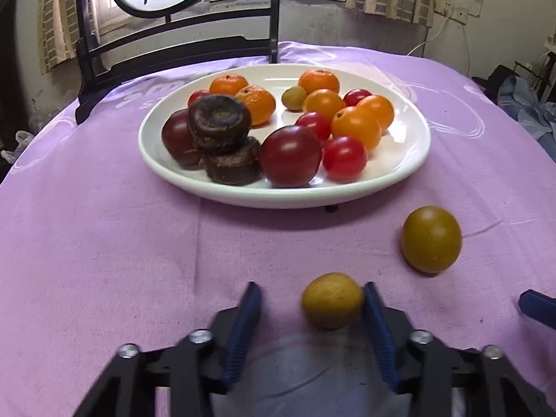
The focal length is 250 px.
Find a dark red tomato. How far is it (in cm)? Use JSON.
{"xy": [291, 153], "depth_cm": 14.0}
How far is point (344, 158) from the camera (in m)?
0.158
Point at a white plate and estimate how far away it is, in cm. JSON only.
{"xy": [406, 135], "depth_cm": 20.7}
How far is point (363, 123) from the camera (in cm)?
17.0
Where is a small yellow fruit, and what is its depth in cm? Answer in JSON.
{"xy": [333, 300], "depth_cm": 10.5}
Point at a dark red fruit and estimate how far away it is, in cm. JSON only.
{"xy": [175, 135], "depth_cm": 14.3}
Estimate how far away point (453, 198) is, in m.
0.185
